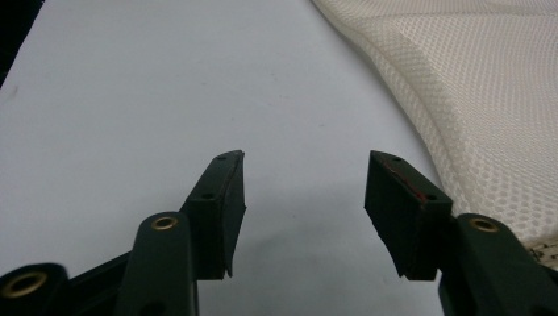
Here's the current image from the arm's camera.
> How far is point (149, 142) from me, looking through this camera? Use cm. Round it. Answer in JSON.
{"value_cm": 16}
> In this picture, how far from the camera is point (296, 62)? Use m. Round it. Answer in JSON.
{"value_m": 0.21}
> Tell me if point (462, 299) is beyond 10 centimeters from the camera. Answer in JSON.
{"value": false}
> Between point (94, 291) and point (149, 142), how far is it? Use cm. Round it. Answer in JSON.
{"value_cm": 11}
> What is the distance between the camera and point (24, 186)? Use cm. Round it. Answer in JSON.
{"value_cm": 14}
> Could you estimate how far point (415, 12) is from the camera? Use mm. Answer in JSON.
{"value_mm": 266}
